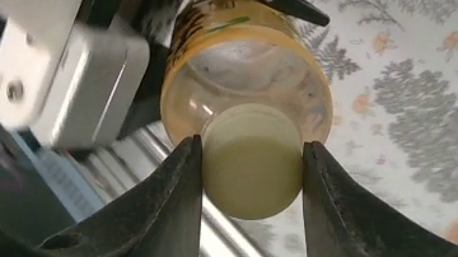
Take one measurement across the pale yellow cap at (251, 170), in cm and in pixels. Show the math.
Physical size: about 3.3 cm
Edges: (251, 103), (251, 219)
Size in the image = 219 - 103 = 116 px
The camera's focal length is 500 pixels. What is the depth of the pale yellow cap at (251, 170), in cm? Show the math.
Depth = focal length * physical size / size in the image = 500 * 3.3 / 116 = 14.2 cm
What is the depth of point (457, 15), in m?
0.438
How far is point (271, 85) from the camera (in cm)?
18.1
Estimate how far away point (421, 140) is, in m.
0.432
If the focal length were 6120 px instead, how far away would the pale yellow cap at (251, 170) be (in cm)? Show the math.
Depth = focal length * physical size / size in the image = 6120 * 3.3 / 116 = 174.1 cm
